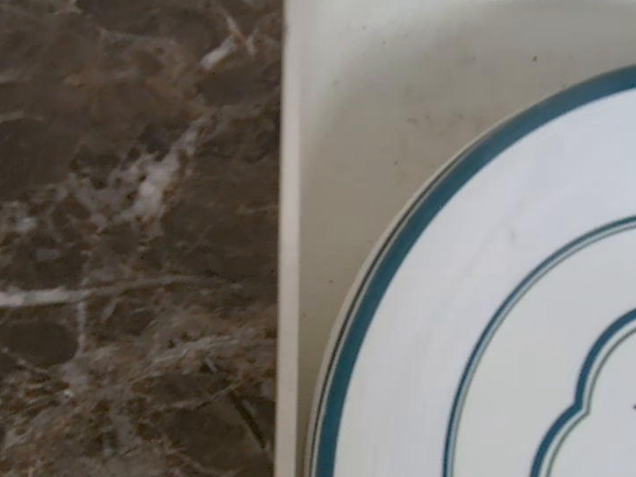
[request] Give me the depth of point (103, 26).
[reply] 0.17m
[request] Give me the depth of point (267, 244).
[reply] 0.16m
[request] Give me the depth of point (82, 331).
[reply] 0.15m
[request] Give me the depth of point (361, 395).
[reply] 0.12m
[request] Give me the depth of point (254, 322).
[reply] 0.16m
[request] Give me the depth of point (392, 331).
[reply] 0.12m
